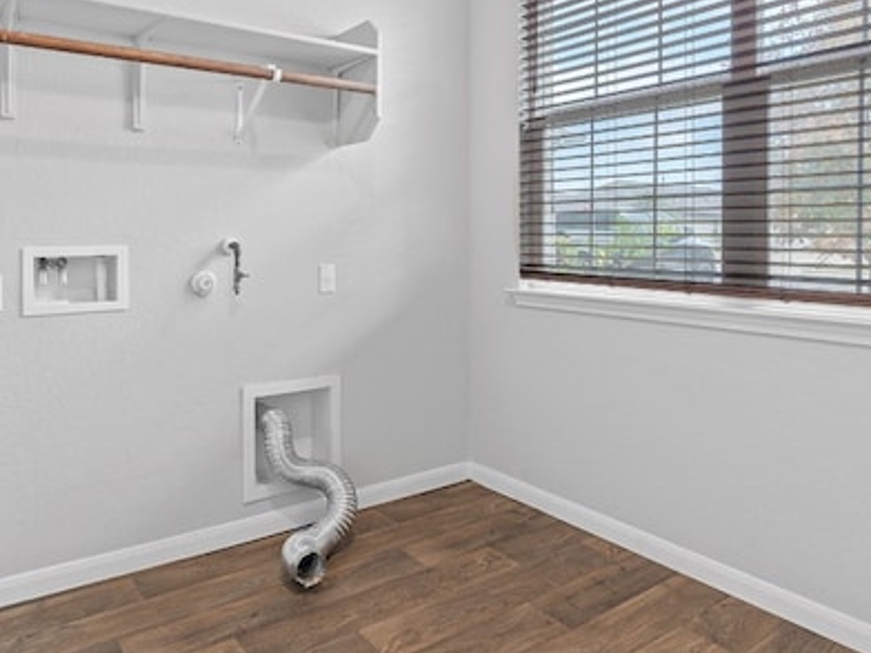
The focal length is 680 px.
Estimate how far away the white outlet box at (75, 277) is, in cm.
217.6
